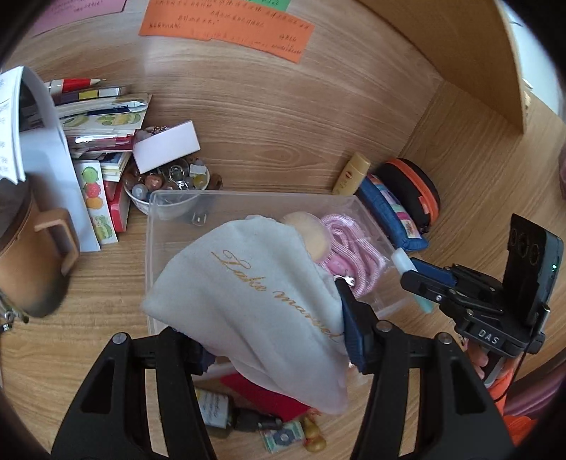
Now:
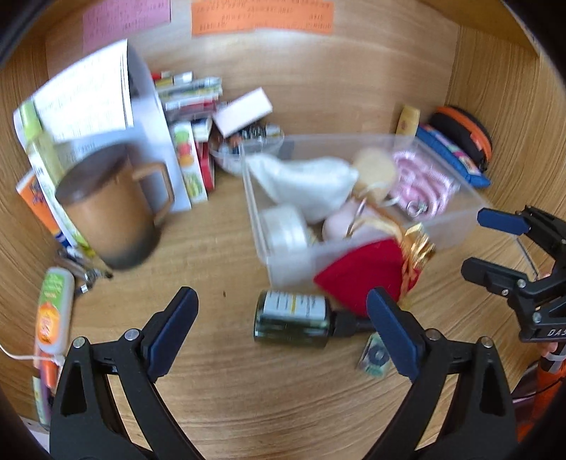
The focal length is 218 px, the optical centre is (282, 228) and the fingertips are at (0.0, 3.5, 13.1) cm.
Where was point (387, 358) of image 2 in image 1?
[292, 440]
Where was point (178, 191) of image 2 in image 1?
[85, 234]
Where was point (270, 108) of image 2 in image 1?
[198, 146]
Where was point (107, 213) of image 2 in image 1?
[13, 271]
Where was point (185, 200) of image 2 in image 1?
[93, 242]
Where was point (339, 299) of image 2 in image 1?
[243, 396]
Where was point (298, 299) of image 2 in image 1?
[201, 400]
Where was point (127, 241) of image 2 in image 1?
[36, 294]
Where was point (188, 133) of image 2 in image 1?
[97, 173]
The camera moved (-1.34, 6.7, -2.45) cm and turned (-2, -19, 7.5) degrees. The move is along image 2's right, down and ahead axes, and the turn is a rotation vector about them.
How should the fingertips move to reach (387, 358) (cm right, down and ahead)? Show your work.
Match in image 1: (292, 440)
Lens distortion: too large to triangulate
Depth: about 13.5 cm
Right of the camera: about 8.3 cm
Down from the camera: about 10.3 cm
Offset = (right, down, depth) - fingertips = (8.3, 10.3, 13.5) - (0.0, 3.5, 13.1) = (8.3, 6.8, 0.4) cm
If I closed now, would that point be between the fingertips? no
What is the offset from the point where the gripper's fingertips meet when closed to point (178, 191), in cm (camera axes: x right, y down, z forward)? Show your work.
Match in image 1: (85, 234)
Lens distortion: too large to triangulate
Depth: about 24.2 cm
Right of the camera: about -12.7 cm
Down from the camera: about -4.6 cm
Offset = (right, down, depth) - fingertips = (-12.7, -4.6, 24.2) - (0.0, 3.5, 13.1) = (-12.7, -8.1, 11.1) cm
If I closed now, would that point be between the fingertips? no
